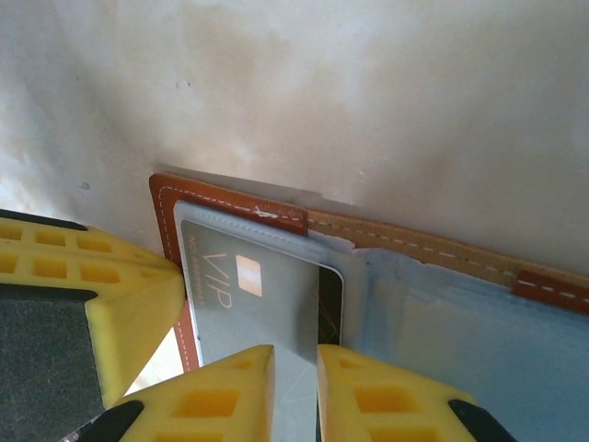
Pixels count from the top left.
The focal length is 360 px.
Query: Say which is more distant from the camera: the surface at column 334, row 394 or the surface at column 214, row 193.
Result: the surface at column 214, row 193
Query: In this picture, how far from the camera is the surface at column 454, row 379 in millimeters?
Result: roughly 77 mm
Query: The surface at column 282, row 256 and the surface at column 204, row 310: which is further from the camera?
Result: the surface at column 204, row 310
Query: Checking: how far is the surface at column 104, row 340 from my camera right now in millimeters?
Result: roughly 90 mm
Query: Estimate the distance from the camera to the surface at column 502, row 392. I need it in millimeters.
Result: roughly 73 mm
